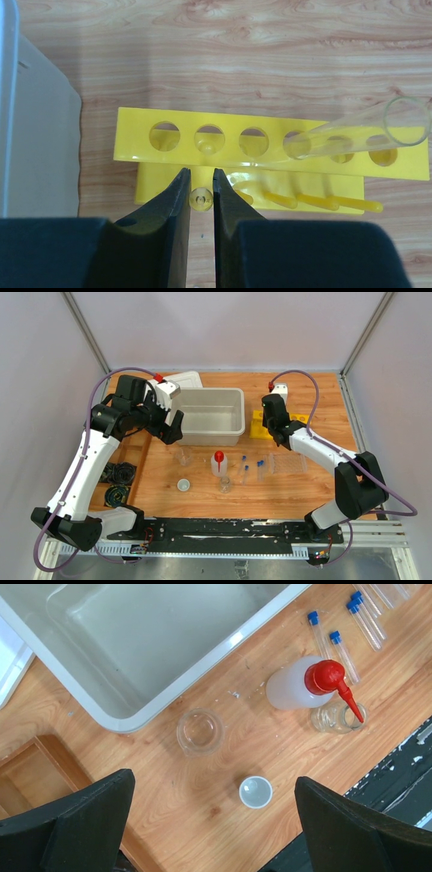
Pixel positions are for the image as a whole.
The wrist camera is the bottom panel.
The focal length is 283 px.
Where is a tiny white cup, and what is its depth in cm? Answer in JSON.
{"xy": [256, 792], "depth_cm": 39.4}
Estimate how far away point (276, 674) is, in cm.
37.5
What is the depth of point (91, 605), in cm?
37.6
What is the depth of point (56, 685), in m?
0.38
